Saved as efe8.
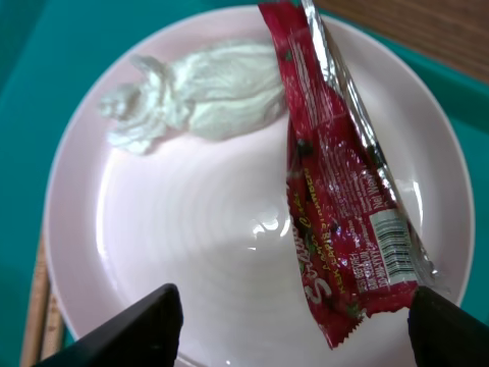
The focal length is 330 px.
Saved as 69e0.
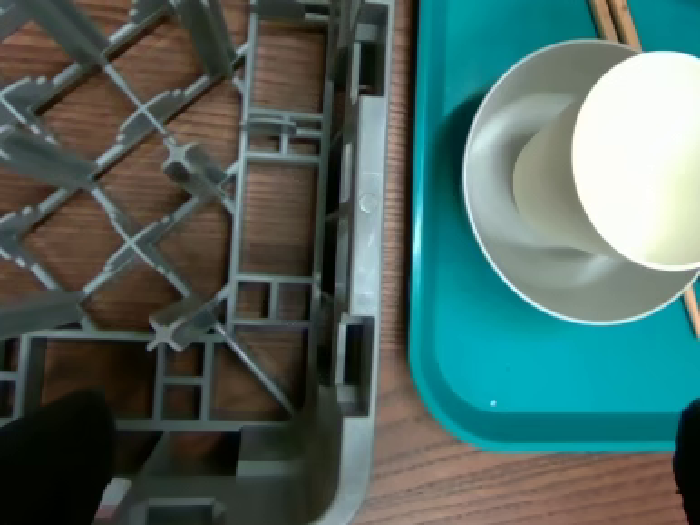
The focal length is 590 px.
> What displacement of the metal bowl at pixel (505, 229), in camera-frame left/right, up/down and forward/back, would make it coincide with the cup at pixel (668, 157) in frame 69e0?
4.7 centimeters to the right / 2.8 centimeters up / 6.9 centimeters back
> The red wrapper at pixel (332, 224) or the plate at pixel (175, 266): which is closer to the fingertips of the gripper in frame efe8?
the red wrapper
